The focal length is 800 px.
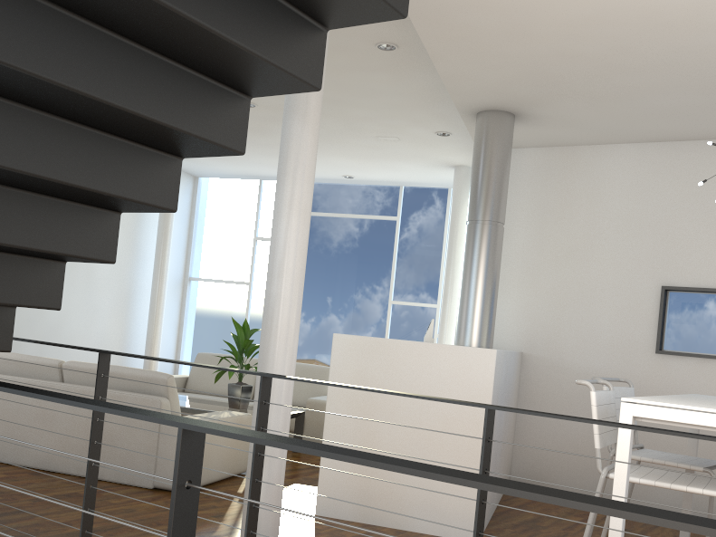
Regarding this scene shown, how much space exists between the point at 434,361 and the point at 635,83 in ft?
5.63

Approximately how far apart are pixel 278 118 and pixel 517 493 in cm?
551

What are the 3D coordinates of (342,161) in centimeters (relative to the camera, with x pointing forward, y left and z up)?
(738, 14, 97)

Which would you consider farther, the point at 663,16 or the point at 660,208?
the point at 660,208

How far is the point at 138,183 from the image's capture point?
2.30 meters

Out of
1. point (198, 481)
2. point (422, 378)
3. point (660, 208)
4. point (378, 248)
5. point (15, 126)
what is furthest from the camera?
point (378, 248)

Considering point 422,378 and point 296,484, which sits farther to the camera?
point 296,484

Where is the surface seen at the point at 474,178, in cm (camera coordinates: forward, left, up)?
(468, -67, 51)

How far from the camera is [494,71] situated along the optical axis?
4036 millimetres

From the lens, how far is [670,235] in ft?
16.1

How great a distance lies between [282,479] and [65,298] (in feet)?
14.4

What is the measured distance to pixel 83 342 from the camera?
7.06 metres

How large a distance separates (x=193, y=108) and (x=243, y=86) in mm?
170

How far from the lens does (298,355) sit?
841 cm

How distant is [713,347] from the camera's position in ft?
15.7

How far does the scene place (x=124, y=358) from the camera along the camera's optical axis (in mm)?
7718

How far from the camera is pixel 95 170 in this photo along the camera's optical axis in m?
2.17

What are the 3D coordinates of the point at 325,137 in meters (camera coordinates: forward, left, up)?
(6.53, 0.26, 1.05)

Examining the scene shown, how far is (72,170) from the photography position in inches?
82.9

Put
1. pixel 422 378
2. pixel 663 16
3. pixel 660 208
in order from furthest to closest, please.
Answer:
pixel 660 208 → pixel 422 378 → pixel 663 16

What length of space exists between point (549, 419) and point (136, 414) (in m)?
4.41

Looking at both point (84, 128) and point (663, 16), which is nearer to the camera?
point (84, 128)

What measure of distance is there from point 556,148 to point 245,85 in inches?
139
